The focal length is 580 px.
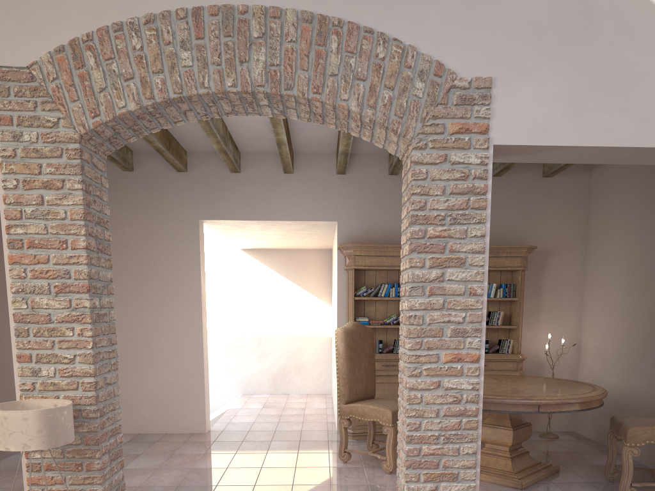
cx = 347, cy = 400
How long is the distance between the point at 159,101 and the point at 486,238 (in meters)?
1.90

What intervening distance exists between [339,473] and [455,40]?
3.10 meters

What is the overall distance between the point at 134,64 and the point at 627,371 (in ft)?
15.2

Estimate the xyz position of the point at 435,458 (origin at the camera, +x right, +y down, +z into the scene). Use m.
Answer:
(0.52, 0.34, 3.43)

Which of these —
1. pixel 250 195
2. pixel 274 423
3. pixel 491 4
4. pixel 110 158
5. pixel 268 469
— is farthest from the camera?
pixel 274 423

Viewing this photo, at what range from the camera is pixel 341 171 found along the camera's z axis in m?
5.82

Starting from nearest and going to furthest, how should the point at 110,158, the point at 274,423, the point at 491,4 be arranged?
the point at 491,4, the point at 110,158, the point at 274,423

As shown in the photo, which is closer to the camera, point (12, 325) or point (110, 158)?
point (12, 325)

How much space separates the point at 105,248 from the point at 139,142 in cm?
264

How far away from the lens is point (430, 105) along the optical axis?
123 inches

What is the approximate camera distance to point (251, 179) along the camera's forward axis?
5909mm

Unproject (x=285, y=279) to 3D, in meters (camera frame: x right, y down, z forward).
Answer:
(-0.95, -1.87, 8.94)

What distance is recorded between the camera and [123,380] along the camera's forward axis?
617 cm

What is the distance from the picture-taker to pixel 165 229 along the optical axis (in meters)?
5.95

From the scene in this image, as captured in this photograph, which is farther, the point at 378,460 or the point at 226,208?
the point at 226,208

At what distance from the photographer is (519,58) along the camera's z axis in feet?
10.2

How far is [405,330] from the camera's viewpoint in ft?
11.1

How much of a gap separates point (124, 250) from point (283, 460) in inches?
111

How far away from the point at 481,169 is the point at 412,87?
57cm

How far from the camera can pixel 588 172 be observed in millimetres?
6045

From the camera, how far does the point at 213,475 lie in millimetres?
4714

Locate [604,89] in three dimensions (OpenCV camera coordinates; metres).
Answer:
(1.40, -1.70, 3.16)
